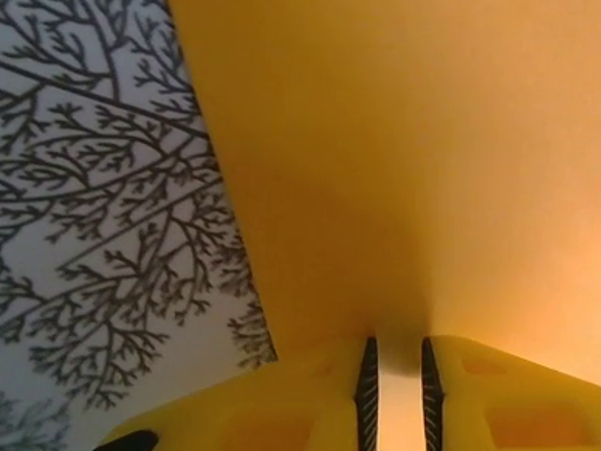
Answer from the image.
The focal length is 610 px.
Before approaching the paper @ (72, 287), the arm must first move 38 mm left and 26 mm up.
